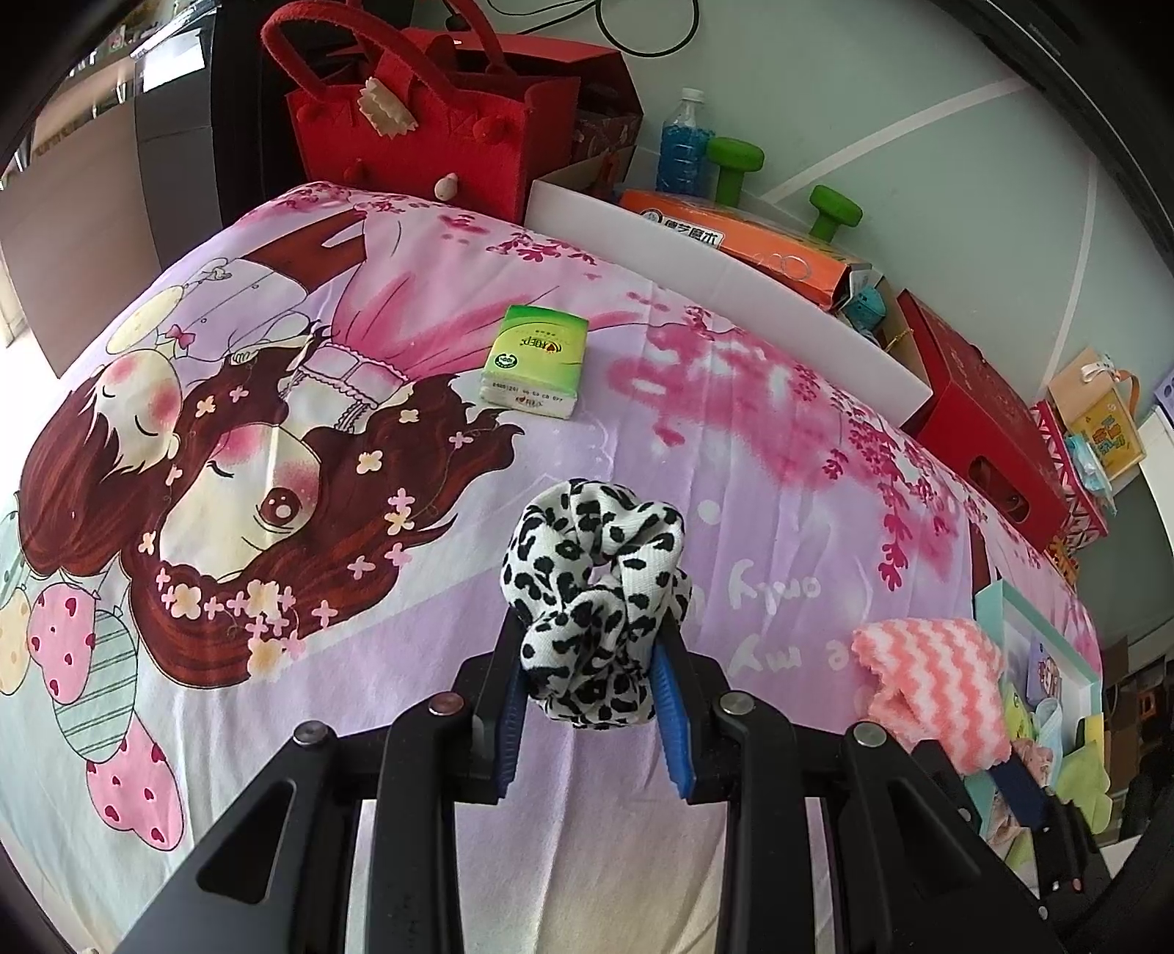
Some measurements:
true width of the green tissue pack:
4.7 cm.
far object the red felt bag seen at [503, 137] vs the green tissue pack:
The red felt bag.
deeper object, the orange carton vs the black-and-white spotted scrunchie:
The orange carton.
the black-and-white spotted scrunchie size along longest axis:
5.9 cm.
